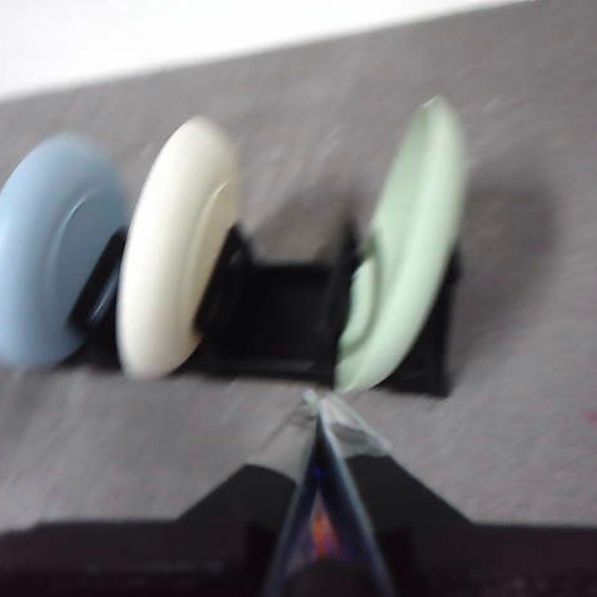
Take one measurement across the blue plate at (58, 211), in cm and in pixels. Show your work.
True size ≈ 19.2 cm
Edges: (4, 364), (87, 142)
Size in the image = √((87 − 4)² + (364 − 142)²) = 237 px
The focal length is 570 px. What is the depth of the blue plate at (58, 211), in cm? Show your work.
Depth = focal length × true size / size in the image = 570 × 19.2 / 237 = 46.2 cm
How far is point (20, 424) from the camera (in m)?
0.513
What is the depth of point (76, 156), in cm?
45.4
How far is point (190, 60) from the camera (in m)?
0.824
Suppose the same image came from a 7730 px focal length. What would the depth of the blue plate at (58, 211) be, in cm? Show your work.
Depth = focal length × true size / size in the image = 7730 × 19.2 / 237 = 626.2 cm
